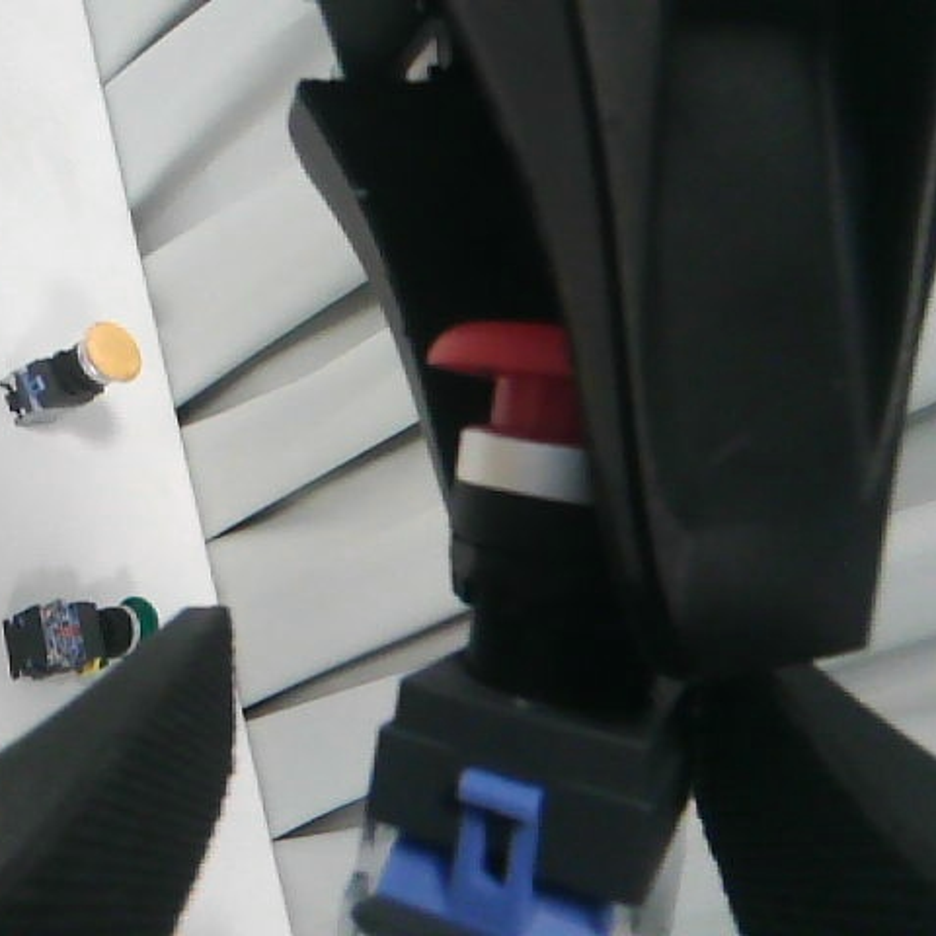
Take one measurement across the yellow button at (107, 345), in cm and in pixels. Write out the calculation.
Physical size ≈ 3.7 cm
Endpoints: (90, 329), (137, 375)
Size in the image = √((137 - 90)² + (375 - 329)²) = 66 px
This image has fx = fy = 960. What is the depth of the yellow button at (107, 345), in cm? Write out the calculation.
Depth = focal length × physical size / size in the image = 960 × 3.7 / 66 = 53.8 cm
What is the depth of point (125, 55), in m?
0.79
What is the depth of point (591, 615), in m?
0.10
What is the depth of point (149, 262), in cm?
76.0
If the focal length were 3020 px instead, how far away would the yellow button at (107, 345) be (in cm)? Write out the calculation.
Depth = focal length × physical size / size in the image = 3020 × 3.7 / 66 = 169.3 cm
